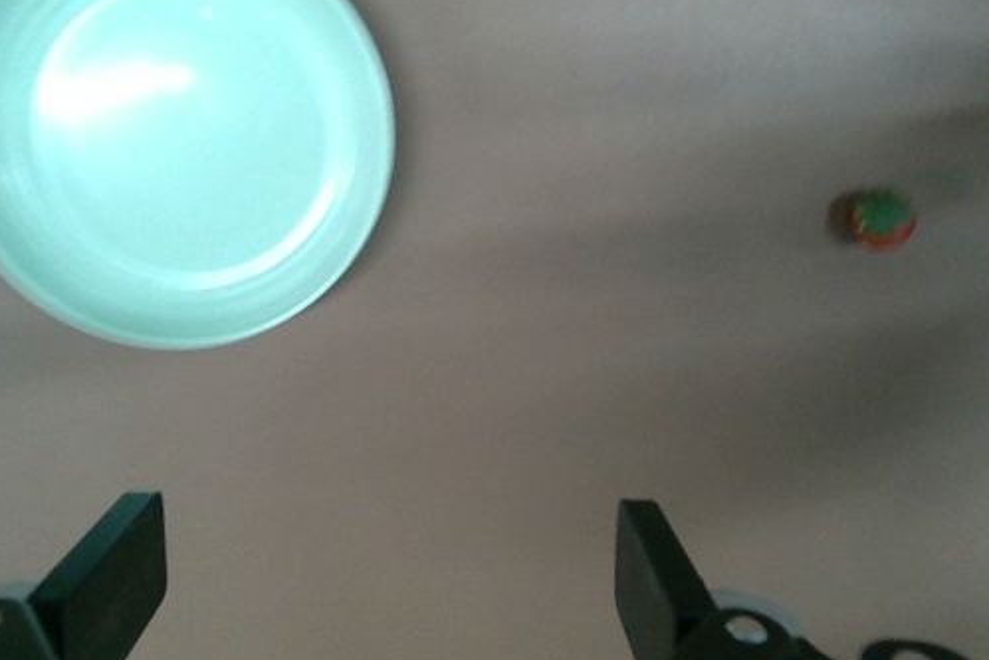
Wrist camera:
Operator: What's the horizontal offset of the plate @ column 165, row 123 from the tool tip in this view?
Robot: Left: 4.8in
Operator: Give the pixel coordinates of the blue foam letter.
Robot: Blue foam letter not found
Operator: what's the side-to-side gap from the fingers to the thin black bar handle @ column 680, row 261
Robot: Can't see any thin black bar handle
